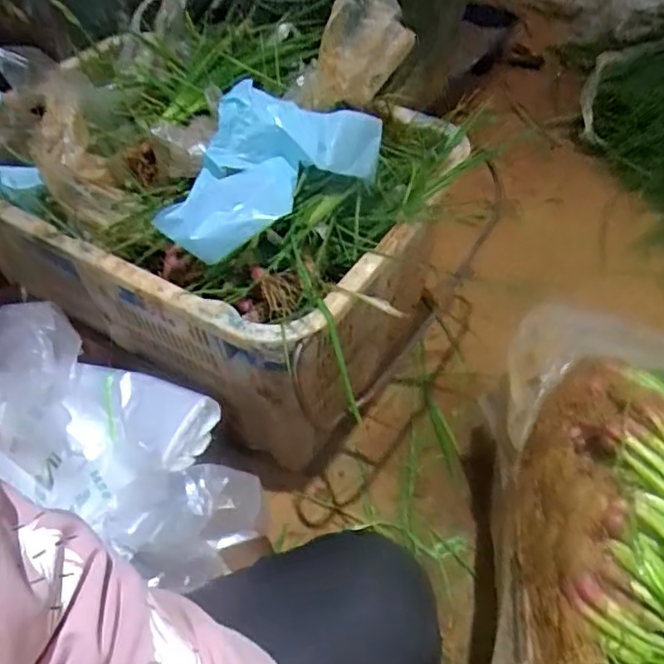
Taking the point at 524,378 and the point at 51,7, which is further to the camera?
the point at 51,7

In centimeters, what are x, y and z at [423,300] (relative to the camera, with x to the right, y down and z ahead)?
(16.7, -5.8, 109.6)

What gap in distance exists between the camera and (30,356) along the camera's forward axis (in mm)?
863

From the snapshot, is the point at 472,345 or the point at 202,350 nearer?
the point at 202,350

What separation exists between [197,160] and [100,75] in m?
0.484

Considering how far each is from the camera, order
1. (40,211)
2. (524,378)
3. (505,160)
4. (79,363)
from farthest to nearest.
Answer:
(505,160), (79,363), (40,211), (524,378)

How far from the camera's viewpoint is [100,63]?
1019 mm

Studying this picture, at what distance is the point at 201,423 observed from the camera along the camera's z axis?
74.9 centimetres

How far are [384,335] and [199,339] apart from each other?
31.8cm

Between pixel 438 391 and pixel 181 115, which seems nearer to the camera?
pixel 181 115

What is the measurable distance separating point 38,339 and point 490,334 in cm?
76.3

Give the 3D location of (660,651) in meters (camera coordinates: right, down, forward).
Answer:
(0.266, 0.259, 0.487)

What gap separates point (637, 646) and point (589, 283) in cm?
75.9

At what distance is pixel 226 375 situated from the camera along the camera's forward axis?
756 mm

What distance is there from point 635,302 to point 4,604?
3.627 feet

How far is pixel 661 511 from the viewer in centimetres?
51.0

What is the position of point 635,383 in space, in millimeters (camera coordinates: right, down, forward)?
(303, 52, 599)

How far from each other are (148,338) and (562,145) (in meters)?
1.053

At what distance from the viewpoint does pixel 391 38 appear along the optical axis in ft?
2.353

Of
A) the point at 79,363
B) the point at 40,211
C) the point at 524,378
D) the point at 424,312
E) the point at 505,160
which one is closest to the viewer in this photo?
the point at 524,378

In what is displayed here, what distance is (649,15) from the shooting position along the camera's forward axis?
6.153 ft

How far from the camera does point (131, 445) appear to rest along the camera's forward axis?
2.415 ft

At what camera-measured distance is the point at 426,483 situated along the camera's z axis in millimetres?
884
